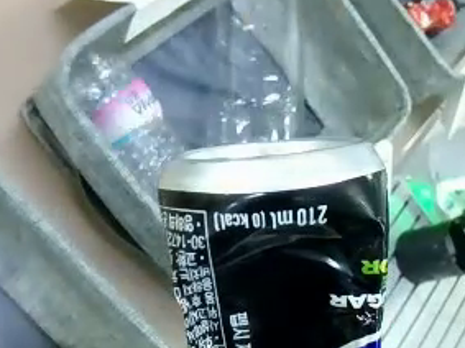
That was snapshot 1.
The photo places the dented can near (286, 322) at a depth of 12 cm.
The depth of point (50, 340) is 42 cm.
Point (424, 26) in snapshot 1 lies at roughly 67 cm from the camera.
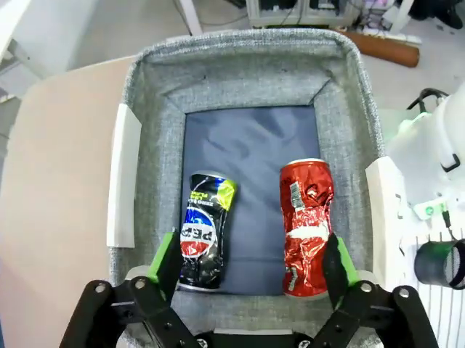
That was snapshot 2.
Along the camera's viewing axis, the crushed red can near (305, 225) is 23 cm out.
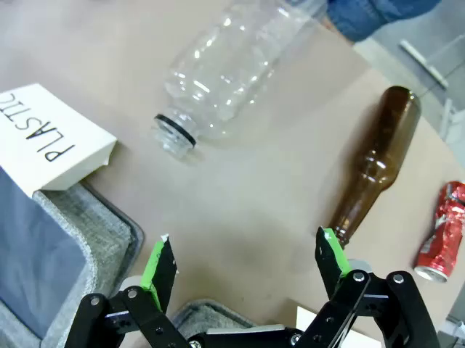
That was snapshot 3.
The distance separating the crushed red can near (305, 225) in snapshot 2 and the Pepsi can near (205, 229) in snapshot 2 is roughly 9 cm.
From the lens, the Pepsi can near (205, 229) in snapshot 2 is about 24 cm away.
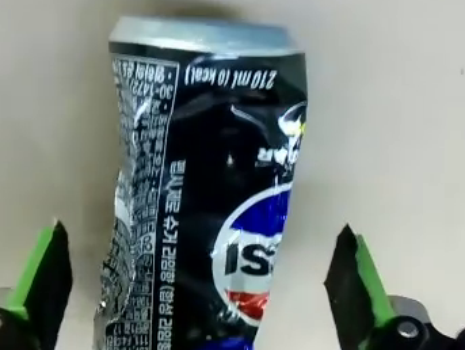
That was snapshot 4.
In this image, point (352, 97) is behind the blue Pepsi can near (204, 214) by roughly 5 cm.
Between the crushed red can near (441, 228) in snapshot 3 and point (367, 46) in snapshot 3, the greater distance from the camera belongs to point (367, 46) in snapshot 3.
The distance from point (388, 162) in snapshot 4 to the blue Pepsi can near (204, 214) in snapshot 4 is 10 cm.
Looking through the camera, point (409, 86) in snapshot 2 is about 112 cm away.
